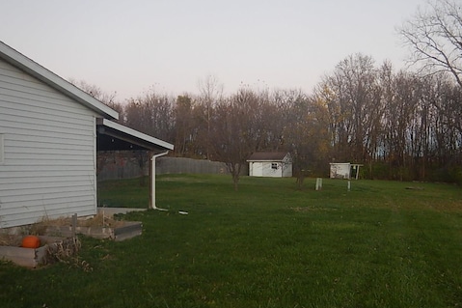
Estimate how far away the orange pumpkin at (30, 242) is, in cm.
627.3
